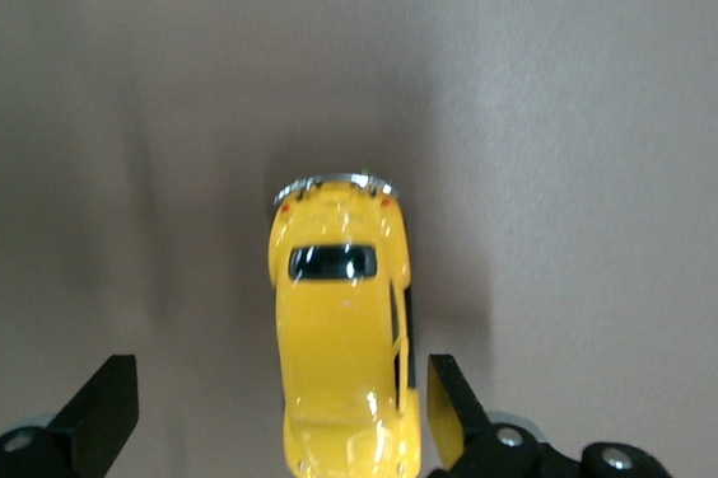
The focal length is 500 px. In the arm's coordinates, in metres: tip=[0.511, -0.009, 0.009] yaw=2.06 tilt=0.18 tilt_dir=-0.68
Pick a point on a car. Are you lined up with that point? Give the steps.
Car: at (345, 341)
Going straight down, the gripper lands at: (290, 348)
Gap right in the image ≈ 0.023 m
Gap up in the image ≈ 0.022 m
Image right, in the arm's axes = (cos(yaw), sin(yaw)) = (cos(2.06), sin(2.06)) = (-0.470, 0.883)
Image up, in the arm's axes = (-sin(yaw), cos(yaw)) = (-0.883, -0.470)
Move = gap right × image right + gap up × image up = 0.023 × (-0.470, 0.883) + 0.022 × (-0.883, -0.470) = (-0.030, 0.010) m
Target = tip + move = (0.511, -0.009) + (-0.030, 0.010) = (0.481, 0.001) m
Distance to move = √((-0.030)² + 0.010²) = 0.032 m
Lined up (within 0.02 m)? 0.032 ≥ 0.02, so no
